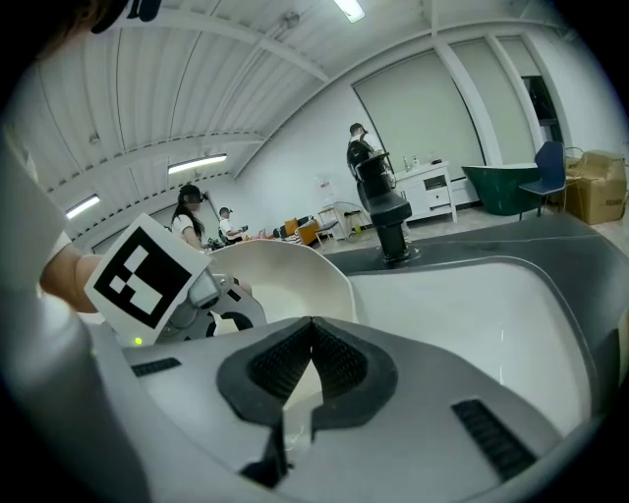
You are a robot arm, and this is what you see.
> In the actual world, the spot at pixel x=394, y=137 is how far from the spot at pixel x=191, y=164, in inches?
Roughly 143.0 inches.
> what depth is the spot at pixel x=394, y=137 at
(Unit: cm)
The depth is 192.4 centimeters.
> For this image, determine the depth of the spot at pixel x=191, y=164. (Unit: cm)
Somewhere near 208.6 centimeters.
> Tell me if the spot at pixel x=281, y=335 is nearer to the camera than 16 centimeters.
yes
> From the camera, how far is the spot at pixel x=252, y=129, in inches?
It's 103.5 inches away.
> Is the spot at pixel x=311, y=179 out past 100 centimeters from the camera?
yes
